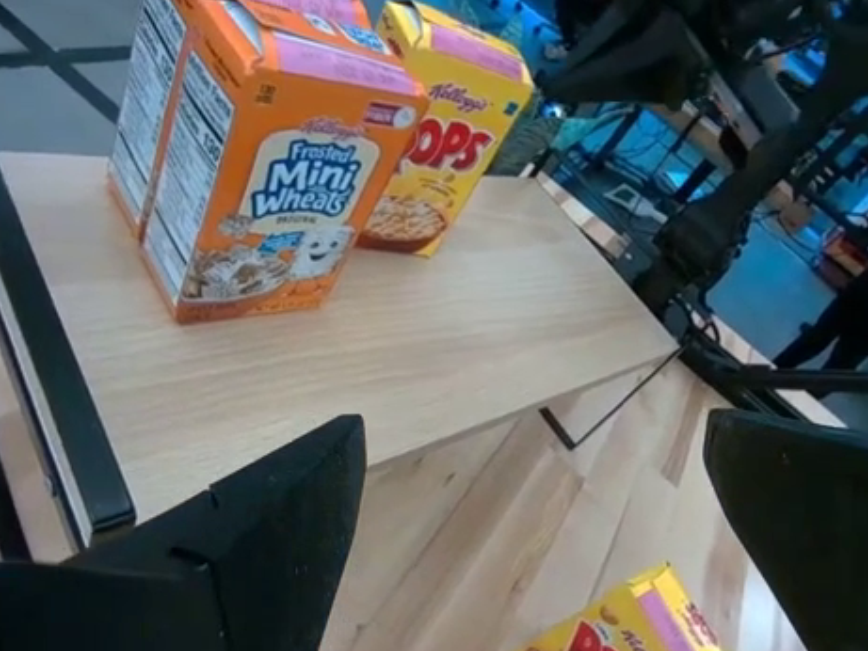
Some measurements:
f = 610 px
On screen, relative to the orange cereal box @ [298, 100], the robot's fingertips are lower.
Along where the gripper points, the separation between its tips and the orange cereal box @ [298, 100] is 11.6 centimetres.
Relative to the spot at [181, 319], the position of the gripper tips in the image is lower.
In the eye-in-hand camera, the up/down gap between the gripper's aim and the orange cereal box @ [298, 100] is 6.0 centimetres up.
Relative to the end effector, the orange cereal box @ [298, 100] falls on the left.
